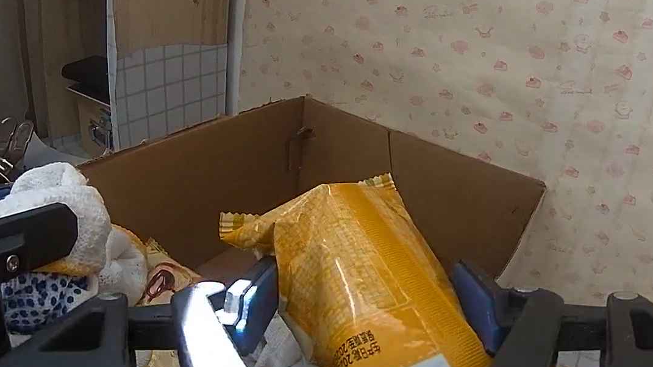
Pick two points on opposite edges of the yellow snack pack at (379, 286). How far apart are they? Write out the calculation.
True size ≈ 4.6 cm
Edges: (295, 334), (434, 256)
Size in pixels = √((434 - 295)² + (334 - 256)²) = 159 px
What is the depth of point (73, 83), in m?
0.461
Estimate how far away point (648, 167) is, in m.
0.268
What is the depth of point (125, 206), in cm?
26.7
